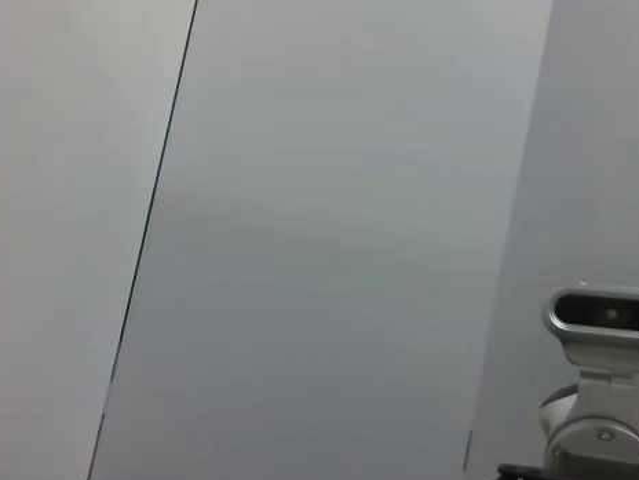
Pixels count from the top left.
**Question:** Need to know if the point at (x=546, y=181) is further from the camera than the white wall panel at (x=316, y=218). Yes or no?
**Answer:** Yes

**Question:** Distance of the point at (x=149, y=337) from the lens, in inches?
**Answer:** The depth is 36.5 inches.

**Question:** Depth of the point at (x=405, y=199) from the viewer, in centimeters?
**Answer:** Roughly 93.1 centimeters from the viewpoint.

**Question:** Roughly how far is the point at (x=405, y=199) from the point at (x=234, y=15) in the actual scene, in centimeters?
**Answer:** roughly 30.0 centimeters

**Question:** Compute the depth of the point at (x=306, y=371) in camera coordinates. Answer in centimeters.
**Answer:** Maybe 90.9 centimeters.

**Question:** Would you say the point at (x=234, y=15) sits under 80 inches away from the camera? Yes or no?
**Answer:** Yes

